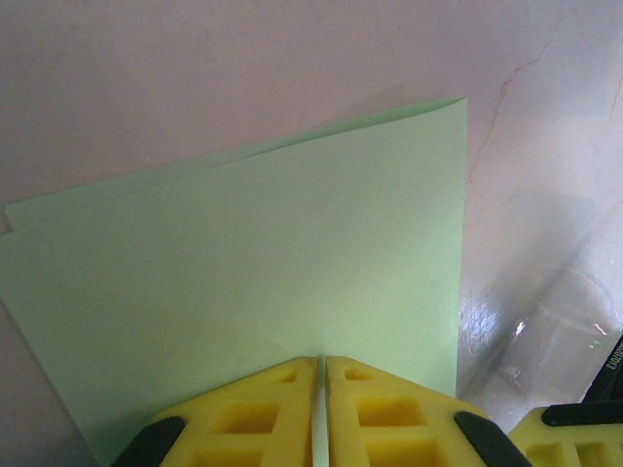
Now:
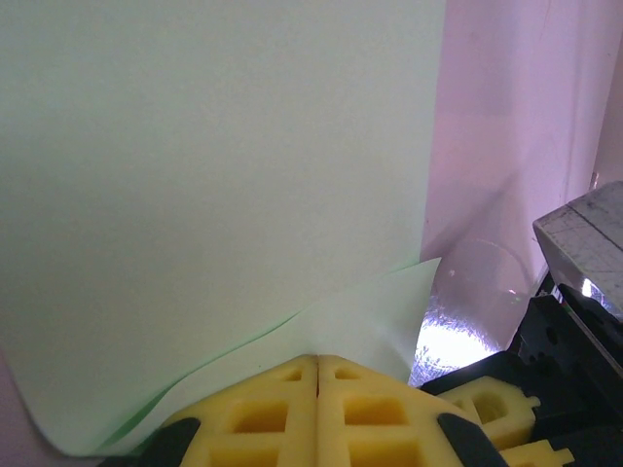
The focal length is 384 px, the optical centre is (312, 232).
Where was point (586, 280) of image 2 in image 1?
out of view
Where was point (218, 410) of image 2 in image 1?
on the gripper
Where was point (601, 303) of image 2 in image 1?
out of view
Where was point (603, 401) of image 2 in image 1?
out of view
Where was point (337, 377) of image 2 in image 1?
on the gripper
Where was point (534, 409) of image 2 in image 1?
out of view
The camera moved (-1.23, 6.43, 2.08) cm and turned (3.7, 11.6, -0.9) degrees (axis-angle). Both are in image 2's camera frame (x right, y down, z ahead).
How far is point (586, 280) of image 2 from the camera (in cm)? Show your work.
Same point in image 1: out of view, so can't triangulate
Depth ≈ 9.0 cm
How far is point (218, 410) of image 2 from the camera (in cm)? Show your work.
Same point in image 1: it moves with the camera, so can't triangulate
Depth ≈ 6.6 cm
